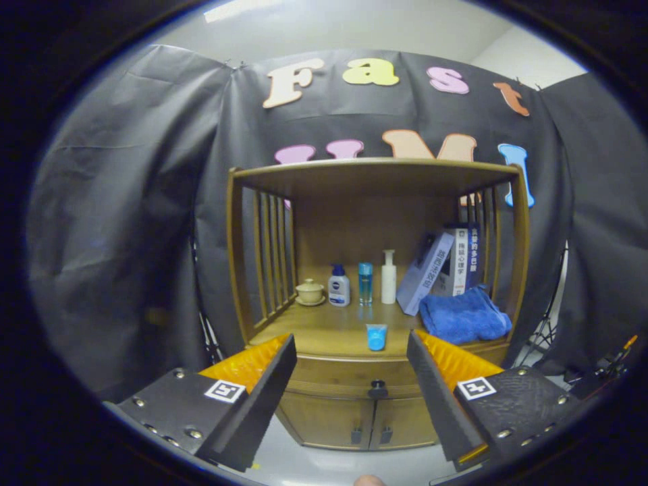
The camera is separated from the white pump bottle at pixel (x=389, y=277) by 61.7 centimetres.
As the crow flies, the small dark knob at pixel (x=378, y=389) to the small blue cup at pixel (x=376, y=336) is 12.6 centimetres.
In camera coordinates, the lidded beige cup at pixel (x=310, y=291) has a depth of 62.1 centimetres.
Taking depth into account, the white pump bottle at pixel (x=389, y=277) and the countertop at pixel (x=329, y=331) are 26.2 centimetres apart.
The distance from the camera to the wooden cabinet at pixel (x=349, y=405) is 35.6 centimetres.
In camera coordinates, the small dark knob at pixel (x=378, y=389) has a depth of 31.8 centimetres.
